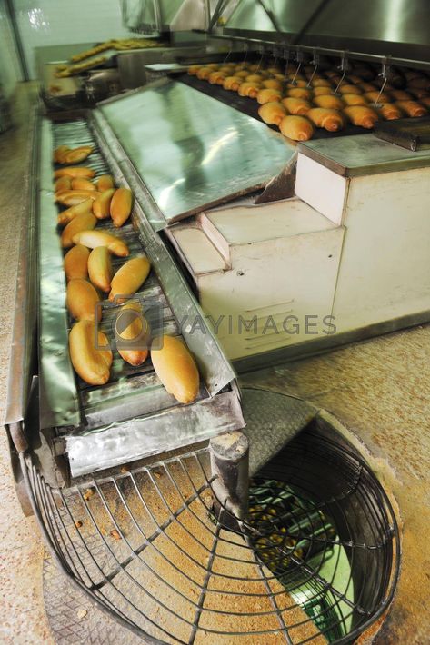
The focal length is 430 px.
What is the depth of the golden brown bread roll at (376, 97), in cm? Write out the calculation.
Edge pixels: (364, 96), (388, 97)
Real size ≈ 13.0 cm
Size in pixels = sqrt((388 - 364)^2 + (97 - 96)^2) = 24 px
Distance = focal length * real size / size in pixels = 430 * 13.0 / 24 = 232.9 cm
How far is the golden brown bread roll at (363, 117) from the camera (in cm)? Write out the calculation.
Edge pixels: (344, 111), (377, 121)
Real size ≈ 17.3 cm
Size in pixels = sqrt((377 - 344)^2 + (121 - 111)^2) = 34 px
Distance = focal length * real size / size in pixels = 430 * 17.3 / 34 = 218.8 cm
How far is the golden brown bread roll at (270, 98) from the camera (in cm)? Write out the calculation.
Edge pixels: (256, 99), (280, 94)
Real size ≈ 14.5 cm
Size in pixels = sqrt((280 - 256)^2 + (99 - 94)^2) = 25 px
Distance = focal length * real size / size in pixels = 430 * 14.5 / 25 = 249.4 cm
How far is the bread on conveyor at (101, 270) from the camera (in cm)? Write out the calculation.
Edge pixels: (103, 246), (102, 292)
Real size ≈ 16.3 cm
Size in pixels = sqrt((103 - 102)^2 + (292 - 246)^2) = 46 px
Distance = focal length * real size / size in pixels = 430 * 16.3 / 46 = 152.4 cm
